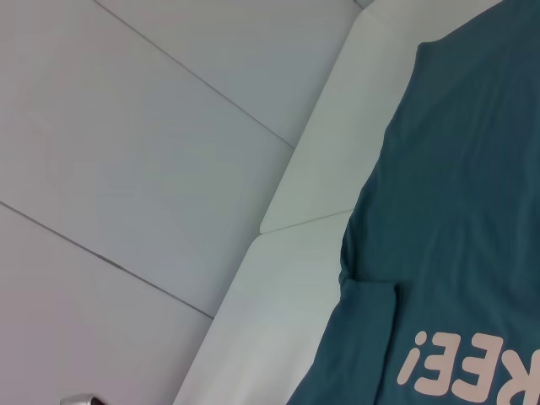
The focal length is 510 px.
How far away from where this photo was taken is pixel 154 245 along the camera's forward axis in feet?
3.072

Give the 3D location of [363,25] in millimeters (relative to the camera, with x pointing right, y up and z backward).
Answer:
(194, 395, -1129)

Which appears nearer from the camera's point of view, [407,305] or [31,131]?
[407,305]

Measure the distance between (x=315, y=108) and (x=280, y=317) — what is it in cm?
53.4

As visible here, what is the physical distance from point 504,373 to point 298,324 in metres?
0.314

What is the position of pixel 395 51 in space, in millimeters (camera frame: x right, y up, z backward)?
(208, 265, -886)

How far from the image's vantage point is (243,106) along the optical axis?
1.050 m

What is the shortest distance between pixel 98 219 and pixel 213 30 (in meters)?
0.443

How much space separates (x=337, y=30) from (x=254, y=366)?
2.672 feet

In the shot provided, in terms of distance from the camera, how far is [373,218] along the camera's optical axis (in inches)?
24.93

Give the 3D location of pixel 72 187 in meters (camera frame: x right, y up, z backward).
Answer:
(-0.346, 0.030, -0.880)

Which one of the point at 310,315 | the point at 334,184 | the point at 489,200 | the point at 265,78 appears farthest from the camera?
the point at 265,78

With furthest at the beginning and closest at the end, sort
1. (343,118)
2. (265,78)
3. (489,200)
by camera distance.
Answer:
1. (265,78)
2. (343,118)
3. (489,200)

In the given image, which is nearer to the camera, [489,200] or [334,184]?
[489,200]

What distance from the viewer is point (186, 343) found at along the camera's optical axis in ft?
3.098

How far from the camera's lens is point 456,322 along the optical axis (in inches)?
17.22

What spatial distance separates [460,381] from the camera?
401 mm

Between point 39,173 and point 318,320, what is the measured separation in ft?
1.765

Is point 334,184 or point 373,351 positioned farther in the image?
point 334,184

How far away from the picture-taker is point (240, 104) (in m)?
1.048

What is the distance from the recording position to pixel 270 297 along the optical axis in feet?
2.520

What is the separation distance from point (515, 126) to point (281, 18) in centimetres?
72.5

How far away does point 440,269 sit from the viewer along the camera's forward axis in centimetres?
48.7
